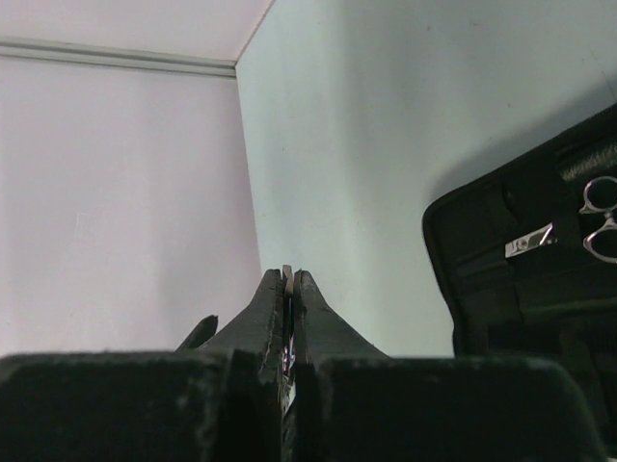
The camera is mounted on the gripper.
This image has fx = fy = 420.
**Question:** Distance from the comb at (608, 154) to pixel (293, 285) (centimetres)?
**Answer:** 24.8 centimetres

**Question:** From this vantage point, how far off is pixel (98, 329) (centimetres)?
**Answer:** 74.2 centimetres

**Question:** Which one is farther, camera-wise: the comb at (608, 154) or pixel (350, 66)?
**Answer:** pixel (350, 66)

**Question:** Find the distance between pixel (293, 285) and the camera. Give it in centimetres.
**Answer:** 12.6 centimetres

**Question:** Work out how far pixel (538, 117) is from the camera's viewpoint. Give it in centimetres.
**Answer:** 31.8 centimetres

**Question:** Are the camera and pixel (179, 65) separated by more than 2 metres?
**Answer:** no

